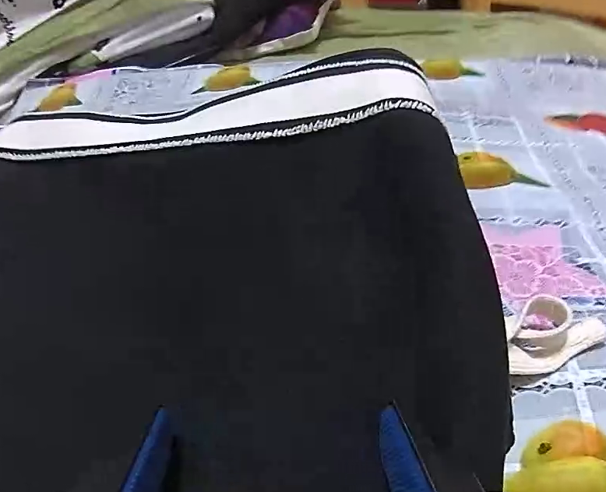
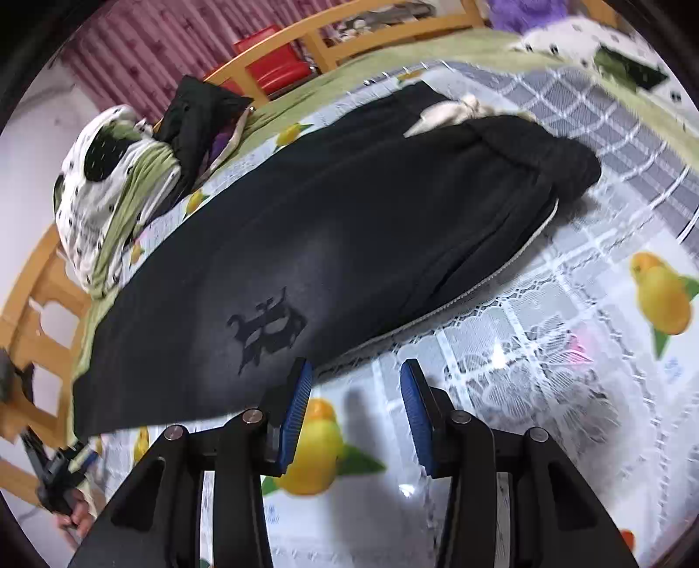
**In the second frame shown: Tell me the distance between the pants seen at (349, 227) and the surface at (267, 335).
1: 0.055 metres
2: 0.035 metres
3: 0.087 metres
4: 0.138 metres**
3

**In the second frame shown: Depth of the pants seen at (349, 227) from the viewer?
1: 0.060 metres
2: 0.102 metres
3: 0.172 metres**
3

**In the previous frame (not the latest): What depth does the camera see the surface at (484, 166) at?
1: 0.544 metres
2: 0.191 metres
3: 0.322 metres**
3

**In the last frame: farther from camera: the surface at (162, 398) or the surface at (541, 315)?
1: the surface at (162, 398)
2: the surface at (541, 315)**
1

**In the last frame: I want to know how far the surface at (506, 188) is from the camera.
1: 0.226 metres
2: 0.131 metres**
2

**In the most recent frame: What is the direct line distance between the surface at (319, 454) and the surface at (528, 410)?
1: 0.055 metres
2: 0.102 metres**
2

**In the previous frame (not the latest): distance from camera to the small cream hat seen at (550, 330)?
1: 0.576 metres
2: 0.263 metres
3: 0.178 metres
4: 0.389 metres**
3

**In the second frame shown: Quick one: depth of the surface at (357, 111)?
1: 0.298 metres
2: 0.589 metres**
1

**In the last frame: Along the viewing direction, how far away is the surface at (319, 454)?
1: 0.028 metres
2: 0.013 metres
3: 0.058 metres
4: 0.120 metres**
4

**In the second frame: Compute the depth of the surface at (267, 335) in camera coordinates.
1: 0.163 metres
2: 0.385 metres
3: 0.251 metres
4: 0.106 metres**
1

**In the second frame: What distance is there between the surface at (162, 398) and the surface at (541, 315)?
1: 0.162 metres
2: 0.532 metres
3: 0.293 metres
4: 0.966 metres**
3

